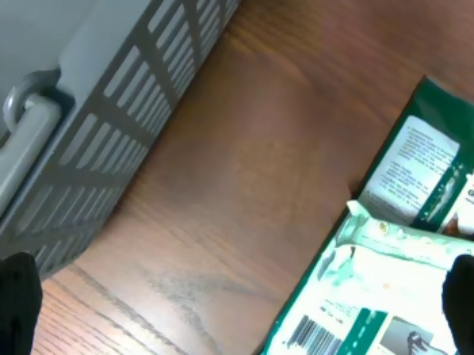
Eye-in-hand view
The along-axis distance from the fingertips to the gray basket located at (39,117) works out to 2.0 in.
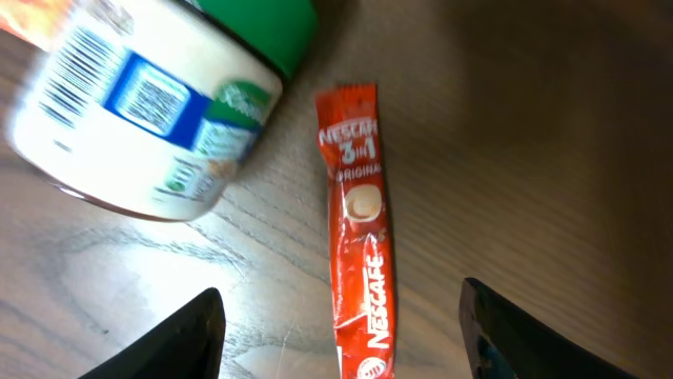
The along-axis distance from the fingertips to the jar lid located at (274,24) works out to 1.5 in.
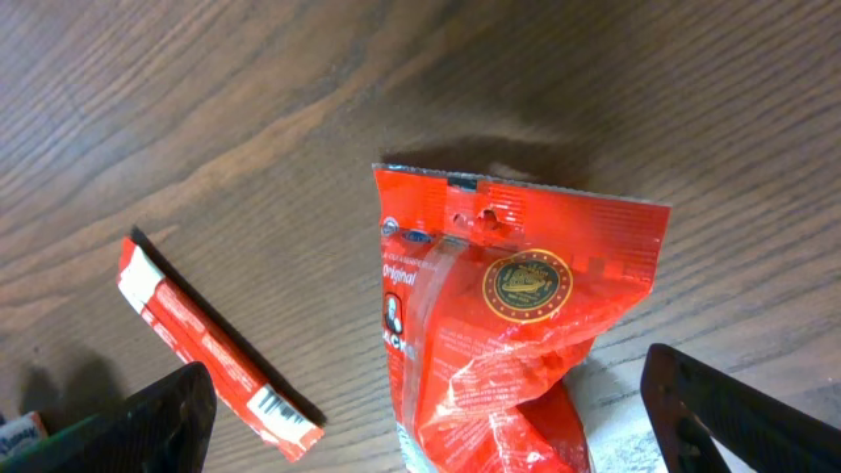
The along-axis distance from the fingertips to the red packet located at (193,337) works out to 4.5 in.
